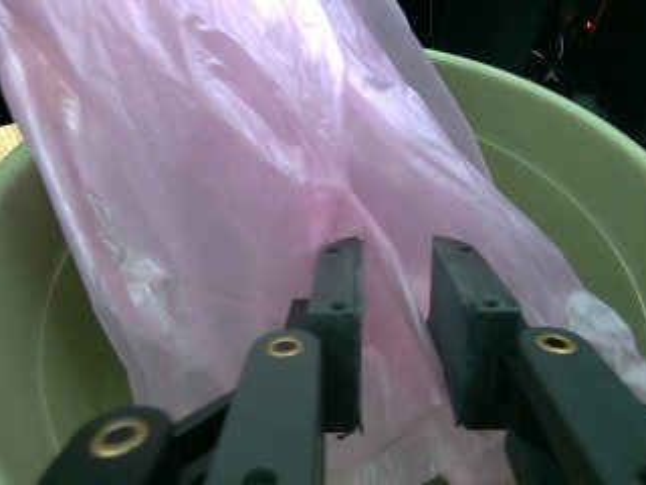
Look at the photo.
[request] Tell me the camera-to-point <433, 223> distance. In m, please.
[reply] Roughly 0.122 meters from the viewpoint.
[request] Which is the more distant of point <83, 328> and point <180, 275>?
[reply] That would be point <83, 328>.
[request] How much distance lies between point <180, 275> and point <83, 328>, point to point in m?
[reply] That's roughly 0.061 meters.
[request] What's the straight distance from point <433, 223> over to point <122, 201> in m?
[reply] Estimated: 0.080 meters.
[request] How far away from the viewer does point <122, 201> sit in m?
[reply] 0.109 meters.
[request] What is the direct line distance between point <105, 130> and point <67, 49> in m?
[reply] It comes to 0.020 meters.
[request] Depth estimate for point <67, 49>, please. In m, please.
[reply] 0.108 meters or so.
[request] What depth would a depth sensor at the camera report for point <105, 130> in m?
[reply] 0.110 meters.
